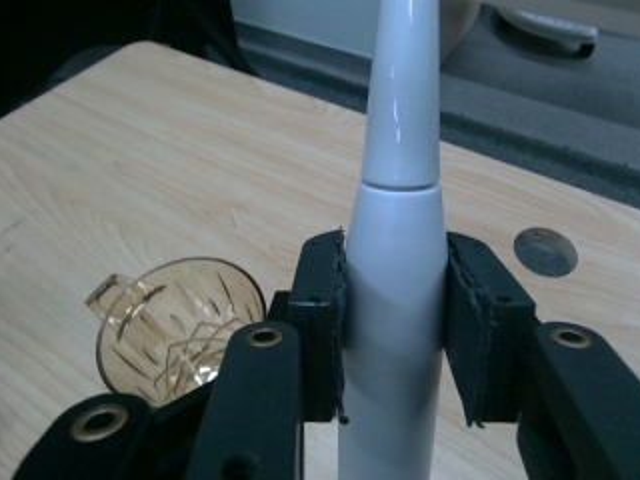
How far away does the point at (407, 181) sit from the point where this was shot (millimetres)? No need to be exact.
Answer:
83 mm.
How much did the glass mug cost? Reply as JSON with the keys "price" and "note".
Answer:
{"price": null, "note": "The price can't be told from the photo."}
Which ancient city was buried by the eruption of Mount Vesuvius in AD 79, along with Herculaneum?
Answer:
Pompeii
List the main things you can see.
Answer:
Gripper jaws, white tapered object, amber glass mug, wooden table
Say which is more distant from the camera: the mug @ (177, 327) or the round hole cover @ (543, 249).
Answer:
The round hole cover.
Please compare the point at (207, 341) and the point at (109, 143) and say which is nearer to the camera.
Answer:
The point at (207, 341).
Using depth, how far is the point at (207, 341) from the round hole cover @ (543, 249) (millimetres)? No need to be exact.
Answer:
265 mm.
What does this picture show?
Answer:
My gripper's dark jaws are on either side of a smooth white tapered object above a light wooden table, with an amber-tinted glass mug to the left.
